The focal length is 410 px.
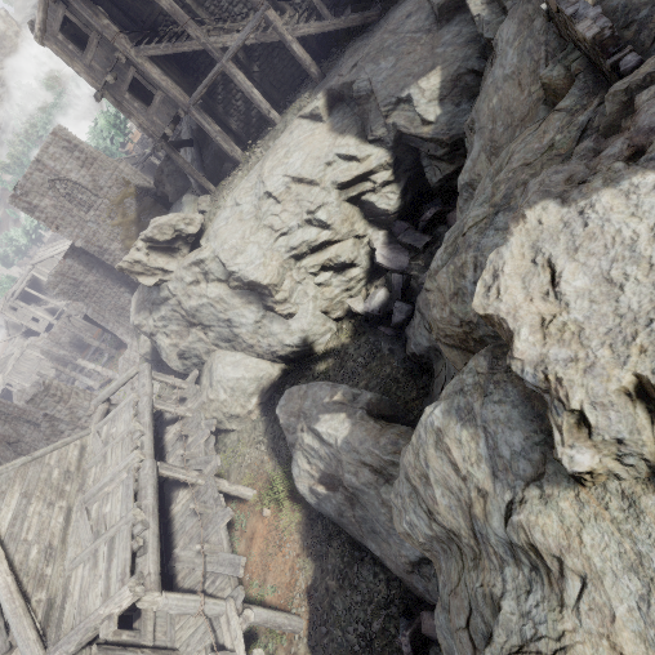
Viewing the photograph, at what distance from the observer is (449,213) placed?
13.2 meters

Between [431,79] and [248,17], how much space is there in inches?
363

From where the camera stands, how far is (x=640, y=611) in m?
2.75

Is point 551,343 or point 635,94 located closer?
point 551,343

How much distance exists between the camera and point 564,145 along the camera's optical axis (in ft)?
18.0

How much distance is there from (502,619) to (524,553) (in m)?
0.54

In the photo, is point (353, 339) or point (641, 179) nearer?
point (641, 179)

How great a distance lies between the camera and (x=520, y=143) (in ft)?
20.3

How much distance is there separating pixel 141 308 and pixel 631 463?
2083cm

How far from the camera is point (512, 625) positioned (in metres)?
3.29

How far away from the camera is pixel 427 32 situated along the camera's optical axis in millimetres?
12309

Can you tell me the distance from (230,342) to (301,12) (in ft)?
44.7

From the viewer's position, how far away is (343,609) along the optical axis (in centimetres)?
1085

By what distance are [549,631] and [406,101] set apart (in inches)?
524

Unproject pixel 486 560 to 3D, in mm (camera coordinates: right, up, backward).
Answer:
(1418, -2096, -3853)

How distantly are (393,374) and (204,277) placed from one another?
856 centimetres

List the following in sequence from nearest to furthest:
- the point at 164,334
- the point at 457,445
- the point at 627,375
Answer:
the point at 627,375 → the point at 457,445 → the point at 164,334

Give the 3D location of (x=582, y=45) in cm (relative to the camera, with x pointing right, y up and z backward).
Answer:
(342, 382, -584)

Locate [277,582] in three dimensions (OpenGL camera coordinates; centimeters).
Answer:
(-159, -790, -1279)

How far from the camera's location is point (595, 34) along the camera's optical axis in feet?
16.3

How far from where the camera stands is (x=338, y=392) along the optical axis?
10764 millimetres

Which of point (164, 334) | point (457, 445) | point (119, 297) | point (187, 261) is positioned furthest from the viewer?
point (119, 297)

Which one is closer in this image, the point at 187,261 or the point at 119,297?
the point at 187,261
